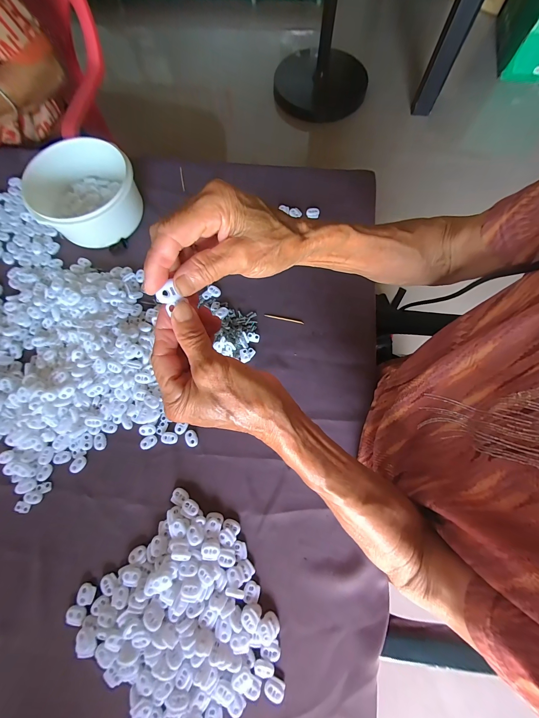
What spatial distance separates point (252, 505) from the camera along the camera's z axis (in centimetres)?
36.0

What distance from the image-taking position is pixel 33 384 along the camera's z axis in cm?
37.9

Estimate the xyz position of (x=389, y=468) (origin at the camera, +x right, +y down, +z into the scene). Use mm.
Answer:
(143, 130, 332)

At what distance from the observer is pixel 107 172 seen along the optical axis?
18.79 inches

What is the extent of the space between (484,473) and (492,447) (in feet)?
0.072

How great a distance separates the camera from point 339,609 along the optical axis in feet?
1.071

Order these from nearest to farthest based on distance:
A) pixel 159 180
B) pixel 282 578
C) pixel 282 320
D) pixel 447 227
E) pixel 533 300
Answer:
pixel 533 300 → pixel 447 227 → pixel 282 578 → pixel 282 320 → pixel 159 180

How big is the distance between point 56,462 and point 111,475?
2.94 inches

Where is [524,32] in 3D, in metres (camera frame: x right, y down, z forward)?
(1.041, -1.331, 1.137)

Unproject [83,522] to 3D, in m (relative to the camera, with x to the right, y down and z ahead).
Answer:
(-0.238, 0.210, 0.356)

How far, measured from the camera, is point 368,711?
0.969 feet

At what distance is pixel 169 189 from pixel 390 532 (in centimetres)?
59.8

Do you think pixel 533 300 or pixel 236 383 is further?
pixel 533 300

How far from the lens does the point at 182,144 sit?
2000 millimetres

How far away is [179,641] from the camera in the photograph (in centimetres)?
30.9

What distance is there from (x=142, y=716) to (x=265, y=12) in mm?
2356

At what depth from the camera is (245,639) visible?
0.310 m

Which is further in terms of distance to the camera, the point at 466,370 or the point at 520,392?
the point at 466,370

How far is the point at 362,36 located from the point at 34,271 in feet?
5.318

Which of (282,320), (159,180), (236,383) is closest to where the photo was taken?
(236,383)

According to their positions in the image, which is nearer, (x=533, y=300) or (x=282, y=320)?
(x=533, y=300)

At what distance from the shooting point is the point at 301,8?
1364 millimetres

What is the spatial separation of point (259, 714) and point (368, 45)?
6.551 feet
